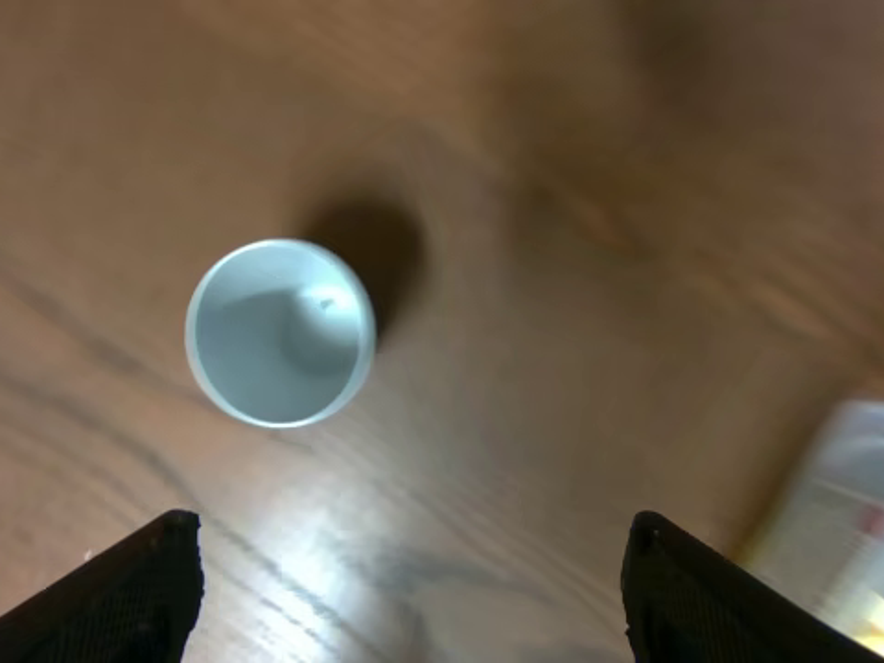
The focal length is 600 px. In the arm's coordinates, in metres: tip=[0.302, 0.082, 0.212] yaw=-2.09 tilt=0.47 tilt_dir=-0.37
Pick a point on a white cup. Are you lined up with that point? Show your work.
White cup: at (279, 312)
Spot straight below the gripper: (432, 404)
Error right in the image ≈ -0.083 m
Error up in the image ≈ 0.048 m
Image right, in the arm's axes = (cos(yaw), sin(yaw)) = (cos(-2.09), sin(-2.09)) = (-0.496, -0.868)
Image up, in the arm's axes = (-sin(yaw), cos(yaw)) = (0.868, -0.496)
Move = error right · image right + error up · image up = -0.083 · (-0.496, -0.868) + 0.048 · (0.868, -0.496) = (0.083, 0.048) m
Goal = tip + move = (0.302, 0.082) + (0.083, 0.048) = (0.385, 0.130) m
Length of the move = √(0.083² + 0.048²) = 0.096 m
Lined up (within 0.02 m)? 0.096 ≥ 0.02, so no
